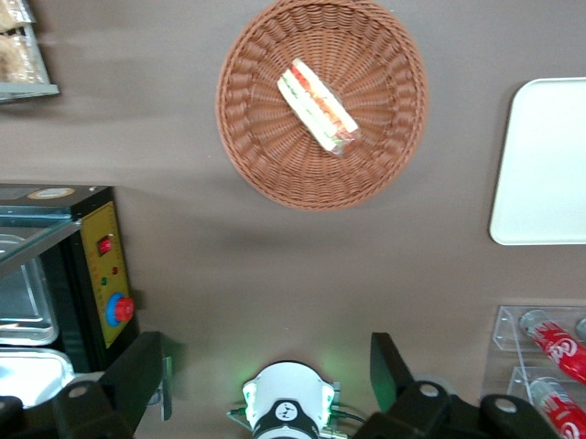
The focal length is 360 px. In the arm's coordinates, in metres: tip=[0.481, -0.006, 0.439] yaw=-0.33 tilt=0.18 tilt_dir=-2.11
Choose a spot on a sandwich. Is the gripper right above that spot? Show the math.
Sandwich: pixel (317, 106)
Going straight down, the gripper lands at: (295, 168)
Gap right in the image ≈ 0.030 m
Gap up in the image ≈ 0.095 m
Image right, in the arm's axes = (cos(yaw), sin(yaw)) = (cos(-0.33), sin(-0.33)) = (0.946, -0.324)
Image up, in the arm's axes = (-sin(yaw), cos(yaw)) = (0.324, 0.946)
Move = gap right * image right + gap up * image up = 0.030 * (0.946, -0.324) + 0.095 * (0.324, 0.946) = (0.059, 0.080) m
New position = tip + move = (0.481, -0.006) + (0.059, 0.080) = (0.540, 0.074) m
Length of the move = sqrt(0.059^2 + 0.080^2) = 0.099 m
Lined up (within 0.02 m)? 0.099 >= 0.02, so no
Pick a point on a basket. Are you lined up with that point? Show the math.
Basket: pixel (265, 155)
Going straight down, the gripper lands at: (295, 168)
Gap right in the image ≈ -0.048 m
Gap up in the image ≈ 0.020 m
Image right, in the arm's axes = (cos(yaw), sin(yaw)) = (cos(-0.33), sin(-0.33)) = (0.946, -0.324)
Image up, in the arm's axes = (-sin(yaw), cos(yaw)) = (0.324, 0.946)
Move = gap right * image right + gap up * image up = -0.048 * (0.946, -0.324) + 0.020 * (0.324, 0.946) = (-0.039, 0.034) m
New position = tip + move = (0.481, -0.006) + (-0.039, 0.034) = (0.442, 0.028) m
Length of the move = sqrt((-0.039)^2 + 0.034^2) = 0.052 m
Lined up (within 0.02 m)? 0.052 >= 0.02, so no
